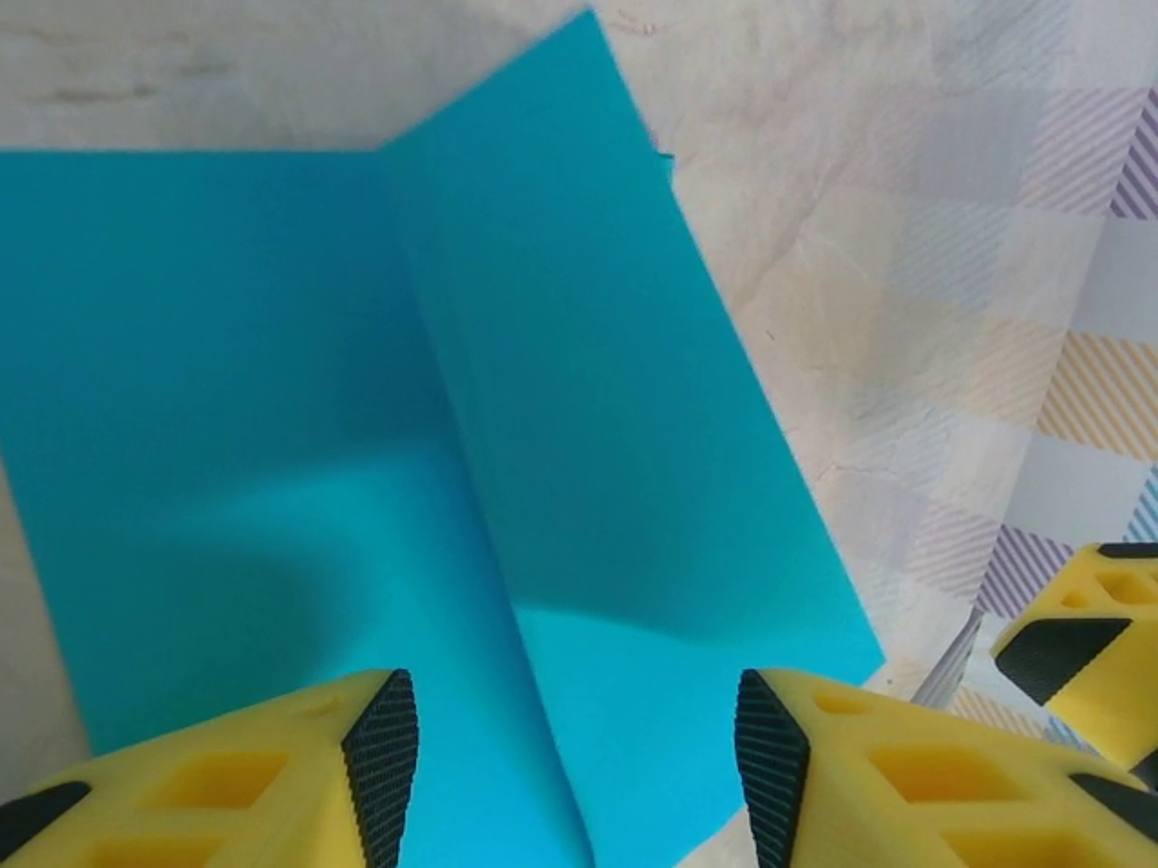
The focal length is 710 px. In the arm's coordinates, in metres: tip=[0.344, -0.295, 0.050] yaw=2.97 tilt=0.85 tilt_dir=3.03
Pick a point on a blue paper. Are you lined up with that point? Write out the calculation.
Blue paper: at (411, 405)
Where the gripper would land if lowered vertically: (442, 620)
Offset right in the picture ≈ -0.001 m
Offset up in the picture ≈ 0.035 m
Picture right, in the arm's axes = (cos(yaw), sin(yaw)) = (cos(2.97), sin(2.97)) = (-0.985, 0.171)
Picture up, in the arm's axes = (-sin(yaw), cos(yaw)) = (-0.171, -0.985)
Move = offset right × picture right + offset up × picture up = -0.001 × (-0.985, 0.171) + 0.035 × (-0.171, -0.985) = (-0.005, -0.035) m
Goal = tip + move = (0.344, -0.295) + (-0.005, -0.035) = (0.339, -0.330) m
Distance to move = √((-0.005)² + (-0.035)²) = 0.035 m
Lined up (within 0.02 m)? 0.035 ≥ 0.02, so no
